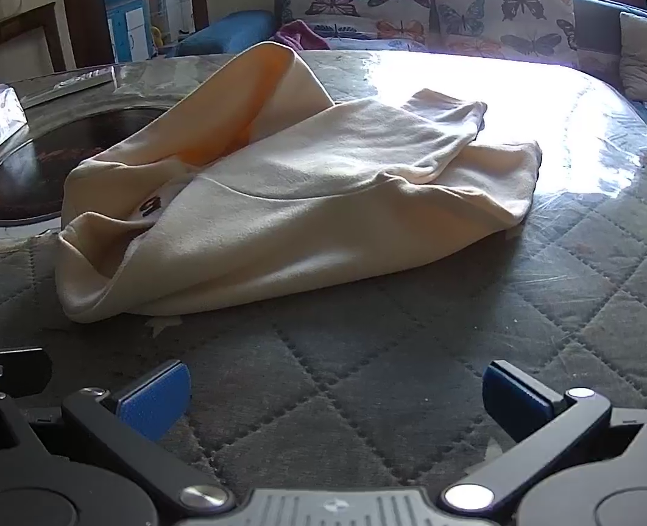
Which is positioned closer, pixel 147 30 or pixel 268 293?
pixel 268 293

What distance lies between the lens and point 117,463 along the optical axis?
65mm

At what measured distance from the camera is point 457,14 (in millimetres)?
1552

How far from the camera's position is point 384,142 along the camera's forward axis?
30.7 centimetres

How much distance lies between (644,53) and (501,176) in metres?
1.909

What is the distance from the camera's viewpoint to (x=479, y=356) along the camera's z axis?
0.597 ft

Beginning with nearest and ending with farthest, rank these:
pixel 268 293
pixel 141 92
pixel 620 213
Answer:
pixel 268 293, pixel 620 213, pixel 141 92

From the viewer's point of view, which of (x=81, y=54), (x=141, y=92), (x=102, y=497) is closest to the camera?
(x=102, y=497)

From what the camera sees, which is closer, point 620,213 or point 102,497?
point 102,497

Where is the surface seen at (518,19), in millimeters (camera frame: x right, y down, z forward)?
(777, -981, 1503)

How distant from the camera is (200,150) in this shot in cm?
28.7

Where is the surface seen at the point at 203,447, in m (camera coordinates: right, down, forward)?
(-0.046, 0.069, 0.156)

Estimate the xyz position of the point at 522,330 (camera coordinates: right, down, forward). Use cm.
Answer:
(9.1, 3.1, 19.1)

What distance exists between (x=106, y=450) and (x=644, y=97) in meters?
2.059

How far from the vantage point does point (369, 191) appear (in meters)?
0.232

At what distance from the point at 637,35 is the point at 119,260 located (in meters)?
2.137

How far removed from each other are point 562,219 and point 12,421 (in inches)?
11.37

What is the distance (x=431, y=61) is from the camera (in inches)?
21.32

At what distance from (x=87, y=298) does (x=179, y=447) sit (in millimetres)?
87

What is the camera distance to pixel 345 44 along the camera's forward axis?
1538mm

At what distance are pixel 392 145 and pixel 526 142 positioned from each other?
101 millimetres

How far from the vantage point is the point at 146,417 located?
9.8cm

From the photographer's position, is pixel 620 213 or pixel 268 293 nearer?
pixel 268 293
